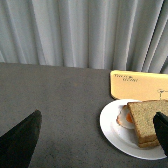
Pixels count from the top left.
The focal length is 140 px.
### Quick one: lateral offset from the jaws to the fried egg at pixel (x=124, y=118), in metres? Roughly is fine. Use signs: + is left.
-0.11

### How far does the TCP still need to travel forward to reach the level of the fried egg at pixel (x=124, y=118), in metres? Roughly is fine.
0.22

